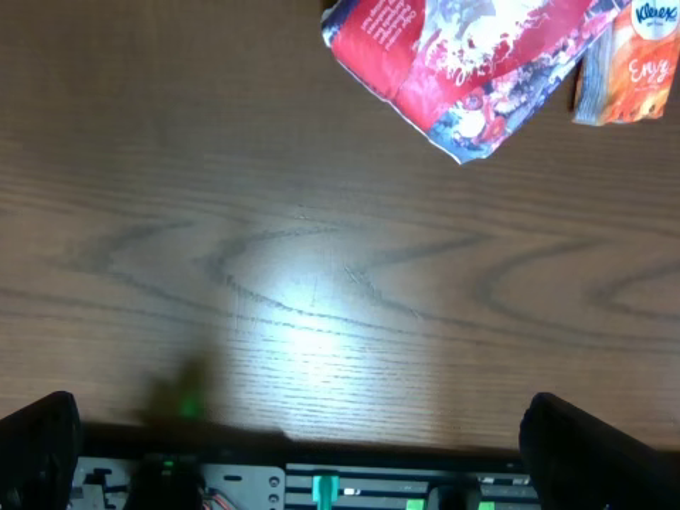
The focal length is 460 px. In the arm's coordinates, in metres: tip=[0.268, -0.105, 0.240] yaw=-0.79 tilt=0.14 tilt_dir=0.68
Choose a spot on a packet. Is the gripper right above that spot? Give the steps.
Packet: at (632, 55)
Going straight down, the gripper lands at: (292, 193)
Error right in the image ≈ 0.197 m
Error up in the image ≈ 0.091 m
Image right, in the arm's axes = (cos(yaw), sin(yaw)) = (cos(-0.79), sin(-0.79)) = (0.704, -0.710)
Image up, in the arm's axes = (-sin(yaw), cos(yaw)) = (0.710, 0.704)
Move = error right × image right + error up × image up = 0.197 × (0.704, -0.710) + 0.091 × (0.710, 0.704) = (0.203, -0.076) m
Goal = tip + move = (0.268, -0.105) + (0.203, -0.076) = (0.471, -0.181) m
Length of the move = √(0.203² + (-0.076)²) = 0.217 m
Lined up (within 0.02 m)? 0.217 ≥ 0.02, so no
